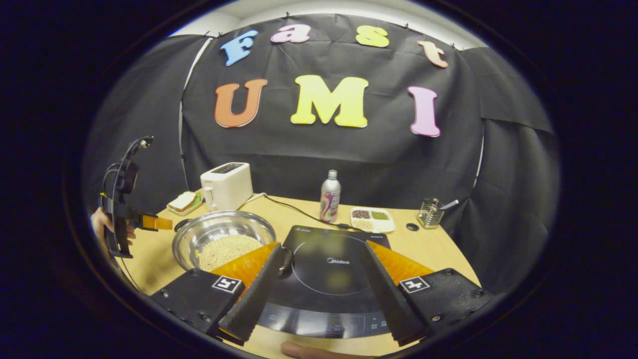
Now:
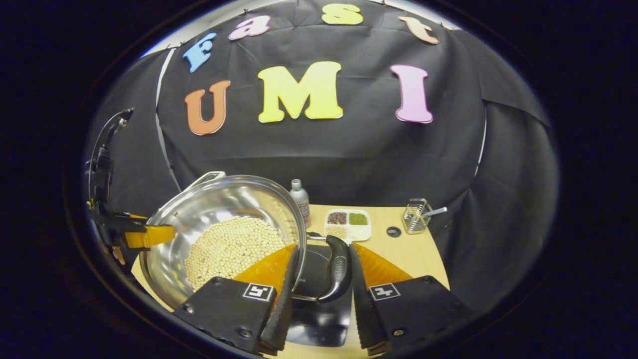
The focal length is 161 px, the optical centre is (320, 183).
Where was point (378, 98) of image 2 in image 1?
[396, 113]
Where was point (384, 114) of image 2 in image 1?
[400, 127]
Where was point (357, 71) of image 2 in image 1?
[381, 89]
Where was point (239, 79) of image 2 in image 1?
[276, 80]
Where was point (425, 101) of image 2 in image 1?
[434, 118]
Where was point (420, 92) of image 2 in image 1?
[431, 111]
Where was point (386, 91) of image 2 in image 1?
[403, 108]
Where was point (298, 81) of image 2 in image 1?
[331, 91]
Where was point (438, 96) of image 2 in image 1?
[444, 115]
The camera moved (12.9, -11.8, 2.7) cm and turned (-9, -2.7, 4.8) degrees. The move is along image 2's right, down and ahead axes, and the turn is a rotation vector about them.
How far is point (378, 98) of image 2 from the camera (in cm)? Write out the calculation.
Same point in image 1: (396, 113)
Lens distortion: too large to triangulate
Depth ~ 52.7 cm
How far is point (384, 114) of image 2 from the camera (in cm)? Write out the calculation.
Same point in image 1: (400, 127)
Lens distortion: too large to triangulate
Depth ~ 55.4 cm
